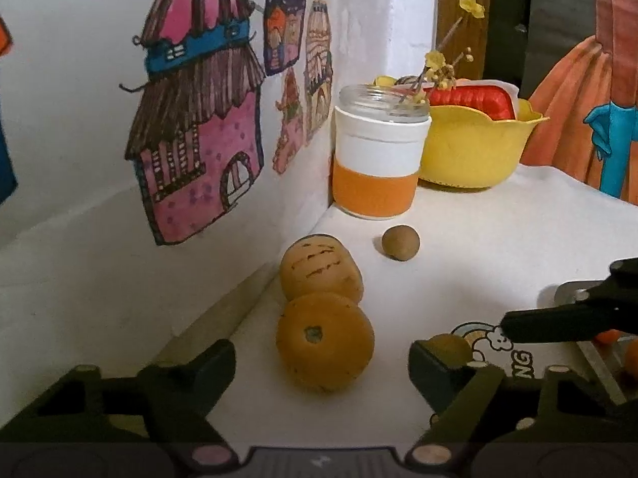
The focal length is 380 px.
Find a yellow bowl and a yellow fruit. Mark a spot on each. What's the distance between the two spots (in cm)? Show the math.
Yellow bowl: at (471, 149), depth ≈ 34.2 cm
Yellow fruit: at (325, 337), depth ≈ 16.7 cm
Gap in the image plane ≈ 20.4 cm
Depth gap = 34.2 - 16.7 = 17.5 cm
Total distance = √(gap in the image plane² + depth gap²) = √(20.4² + 17.5²) = 26.9 cm
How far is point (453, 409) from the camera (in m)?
0.076
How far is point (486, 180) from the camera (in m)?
0.380
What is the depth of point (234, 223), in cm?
17.2
